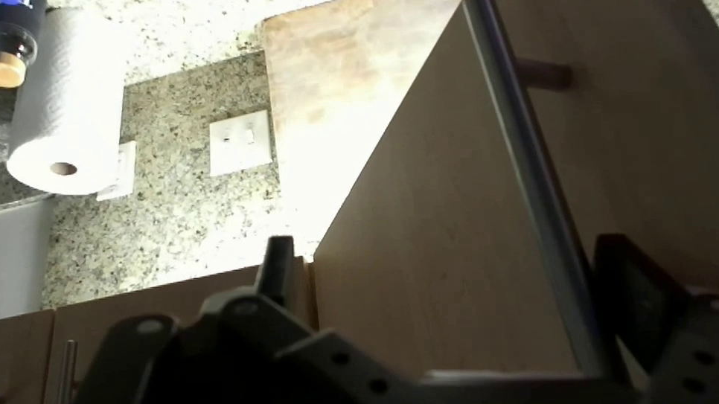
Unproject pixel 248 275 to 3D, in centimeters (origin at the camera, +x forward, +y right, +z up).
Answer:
(54.4, -11.2, -7.4)

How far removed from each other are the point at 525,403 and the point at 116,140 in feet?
3.127

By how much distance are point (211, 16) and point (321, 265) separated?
67.0cm

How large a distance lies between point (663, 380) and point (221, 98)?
3.409ft

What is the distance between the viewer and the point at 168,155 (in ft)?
3.340

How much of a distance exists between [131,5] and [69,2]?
10.0cm

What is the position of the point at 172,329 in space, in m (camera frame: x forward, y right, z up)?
(0.106, -0.037, -0.025)

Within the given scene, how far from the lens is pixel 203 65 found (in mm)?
1095

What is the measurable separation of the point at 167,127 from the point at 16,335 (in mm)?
563

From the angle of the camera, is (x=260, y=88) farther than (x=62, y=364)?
Yes

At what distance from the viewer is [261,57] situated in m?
1.070

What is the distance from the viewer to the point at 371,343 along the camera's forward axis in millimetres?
366

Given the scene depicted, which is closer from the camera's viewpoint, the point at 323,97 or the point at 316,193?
the point at 316,193

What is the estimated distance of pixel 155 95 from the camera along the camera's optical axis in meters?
1.088

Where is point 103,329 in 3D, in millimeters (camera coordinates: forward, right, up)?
(545, -259, -130)

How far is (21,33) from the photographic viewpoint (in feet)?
2.525

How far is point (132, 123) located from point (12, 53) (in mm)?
318

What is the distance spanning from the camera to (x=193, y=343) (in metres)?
0.111

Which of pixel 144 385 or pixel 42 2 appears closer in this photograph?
pixel 144 385

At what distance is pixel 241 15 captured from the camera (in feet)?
3.293

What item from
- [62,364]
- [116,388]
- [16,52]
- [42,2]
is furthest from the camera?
[42,2]

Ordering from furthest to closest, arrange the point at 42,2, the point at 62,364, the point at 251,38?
the point at 251,38
the point at 42,2
the point at 62,364

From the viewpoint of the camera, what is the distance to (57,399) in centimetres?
49.8
